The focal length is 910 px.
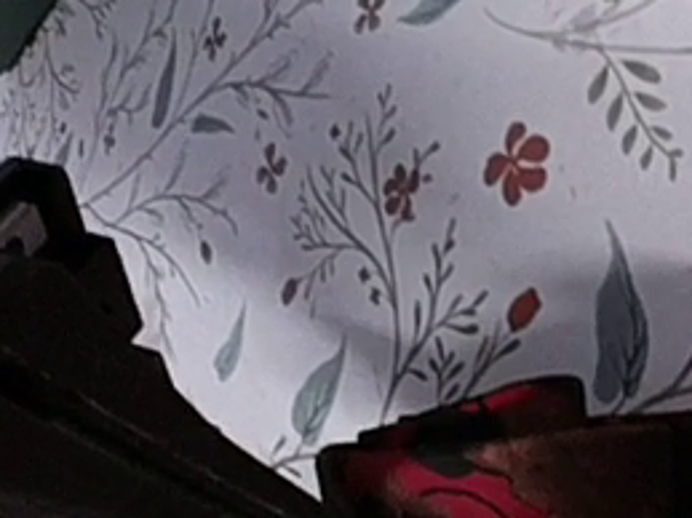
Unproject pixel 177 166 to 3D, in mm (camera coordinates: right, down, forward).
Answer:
(-57, -30, 304)

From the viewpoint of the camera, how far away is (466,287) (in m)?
0.189

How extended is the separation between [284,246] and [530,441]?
0.137 m

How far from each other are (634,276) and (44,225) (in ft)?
0.381

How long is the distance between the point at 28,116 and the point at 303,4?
259 mm

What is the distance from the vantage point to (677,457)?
0.139 metres

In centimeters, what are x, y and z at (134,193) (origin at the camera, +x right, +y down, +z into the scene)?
(-7.8, -2.3, 33.1)

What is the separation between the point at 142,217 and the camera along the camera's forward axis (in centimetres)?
32.3

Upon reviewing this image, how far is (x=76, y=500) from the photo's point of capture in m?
0.126

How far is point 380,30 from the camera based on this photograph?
0.721 ft

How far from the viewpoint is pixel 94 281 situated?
0.616 ft

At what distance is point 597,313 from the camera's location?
6.35 inches

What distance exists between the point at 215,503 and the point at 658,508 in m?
0.064

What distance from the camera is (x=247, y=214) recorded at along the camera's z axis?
263 millimetres

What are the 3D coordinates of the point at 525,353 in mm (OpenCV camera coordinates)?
(35, 19, 175)

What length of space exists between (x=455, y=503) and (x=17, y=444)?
0.065m

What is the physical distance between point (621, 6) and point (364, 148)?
7.9 centimetres

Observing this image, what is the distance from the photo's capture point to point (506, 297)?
0.180m
